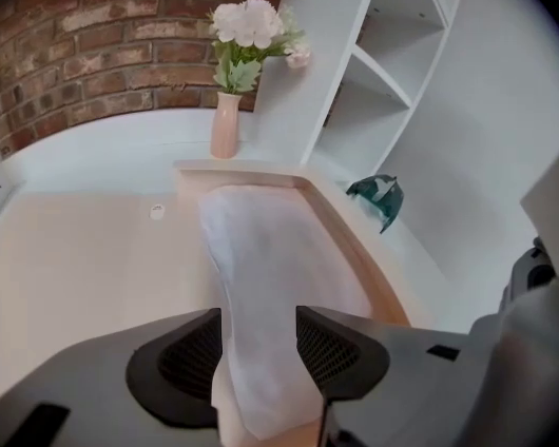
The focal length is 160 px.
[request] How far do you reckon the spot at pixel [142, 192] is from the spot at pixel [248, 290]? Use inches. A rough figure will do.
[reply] 8
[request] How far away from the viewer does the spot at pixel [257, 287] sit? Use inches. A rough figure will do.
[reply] 6
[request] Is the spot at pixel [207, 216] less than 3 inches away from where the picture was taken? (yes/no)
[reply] no
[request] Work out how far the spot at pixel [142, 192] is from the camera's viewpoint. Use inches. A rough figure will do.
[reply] 8
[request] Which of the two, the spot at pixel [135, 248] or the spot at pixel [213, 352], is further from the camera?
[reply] spot at pixel [135, 248]
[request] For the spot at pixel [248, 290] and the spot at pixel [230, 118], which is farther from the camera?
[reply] spot at pixel [230, 118]
